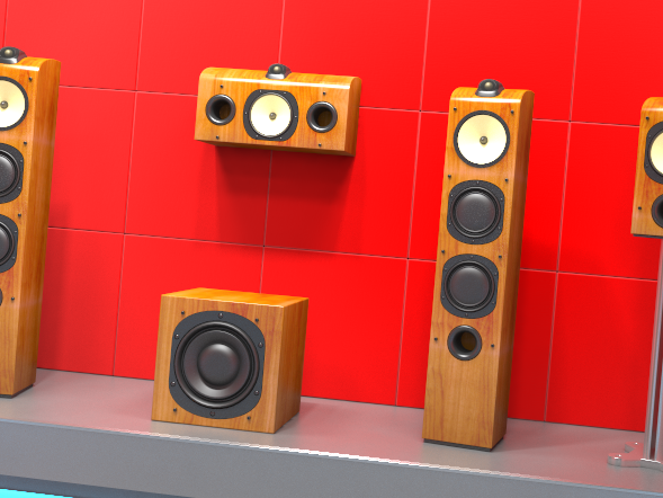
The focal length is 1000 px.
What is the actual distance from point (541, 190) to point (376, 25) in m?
0.79

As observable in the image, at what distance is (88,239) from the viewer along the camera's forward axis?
140 inches

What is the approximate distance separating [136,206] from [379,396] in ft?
3.51

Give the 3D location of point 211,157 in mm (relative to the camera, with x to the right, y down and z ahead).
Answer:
(-415, -318, 3477)

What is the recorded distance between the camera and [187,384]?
2.87 m

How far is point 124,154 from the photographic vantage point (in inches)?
139

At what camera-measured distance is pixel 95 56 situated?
11.6ft

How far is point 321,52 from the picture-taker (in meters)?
3.40

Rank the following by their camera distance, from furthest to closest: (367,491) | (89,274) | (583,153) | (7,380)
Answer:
(89,274) → (583,153) → (7,380) → (367,491)

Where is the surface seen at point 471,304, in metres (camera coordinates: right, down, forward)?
(0.39, 0.16, 2.80)

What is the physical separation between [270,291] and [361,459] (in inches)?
38.6

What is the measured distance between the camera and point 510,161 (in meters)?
2.76

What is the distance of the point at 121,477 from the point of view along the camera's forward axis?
107 inches

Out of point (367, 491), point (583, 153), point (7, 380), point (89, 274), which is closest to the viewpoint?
point (367, 491)

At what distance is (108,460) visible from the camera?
2.72 meters

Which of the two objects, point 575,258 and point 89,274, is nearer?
point 575,258

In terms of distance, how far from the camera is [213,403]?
2850 millimetres

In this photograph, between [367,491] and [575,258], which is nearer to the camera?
[367,491]

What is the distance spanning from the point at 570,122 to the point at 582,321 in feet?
2.17

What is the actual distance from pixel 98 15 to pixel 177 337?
1322 millimetres

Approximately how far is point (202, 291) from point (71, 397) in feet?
1.71

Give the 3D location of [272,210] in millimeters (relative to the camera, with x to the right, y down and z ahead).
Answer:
(-199, -134, 3441)

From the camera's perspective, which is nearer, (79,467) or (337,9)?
(79,467)
